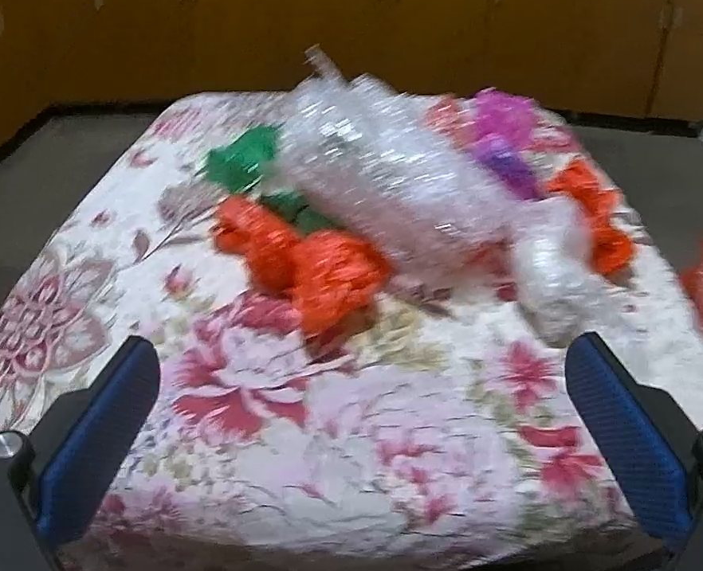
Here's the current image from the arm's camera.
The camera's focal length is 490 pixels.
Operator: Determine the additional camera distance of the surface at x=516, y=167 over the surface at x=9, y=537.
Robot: 12.2 inches
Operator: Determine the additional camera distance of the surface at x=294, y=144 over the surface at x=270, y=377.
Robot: 2.1 inches
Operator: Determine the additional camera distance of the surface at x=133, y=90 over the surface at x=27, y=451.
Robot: 66.3 inches
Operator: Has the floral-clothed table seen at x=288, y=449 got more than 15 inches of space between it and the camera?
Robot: no
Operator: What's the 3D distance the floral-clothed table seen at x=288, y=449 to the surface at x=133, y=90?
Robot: 76.3 inches
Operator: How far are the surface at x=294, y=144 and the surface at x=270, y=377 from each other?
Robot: 6.6 inches
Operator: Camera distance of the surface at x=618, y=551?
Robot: 9.4 inches
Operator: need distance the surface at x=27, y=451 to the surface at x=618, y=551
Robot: 12.2 inches
